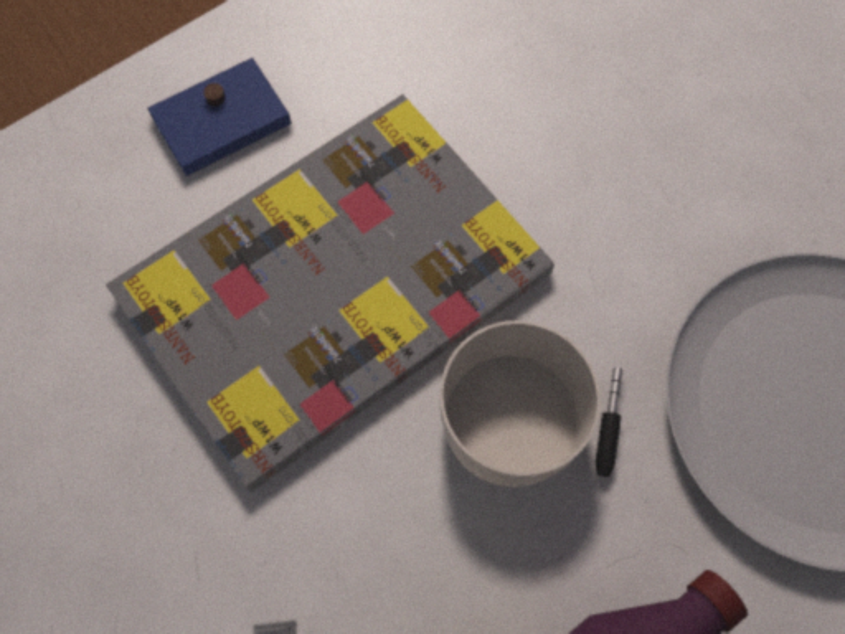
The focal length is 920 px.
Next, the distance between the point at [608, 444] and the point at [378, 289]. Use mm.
165
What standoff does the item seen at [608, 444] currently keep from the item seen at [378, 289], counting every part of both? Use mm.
71
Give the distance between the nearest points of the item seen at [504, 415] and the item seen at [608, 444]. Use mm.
11
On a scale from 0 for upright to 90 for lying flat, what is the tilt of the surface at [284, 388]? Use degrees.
90
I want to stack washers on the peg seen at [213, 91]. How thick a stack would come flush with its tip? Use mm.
8
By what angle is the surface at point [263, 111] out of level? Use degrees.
0
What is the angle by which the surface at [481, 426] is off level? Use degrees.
0
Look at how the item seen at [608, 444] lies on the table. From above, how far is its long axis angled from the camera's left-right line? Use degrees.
78
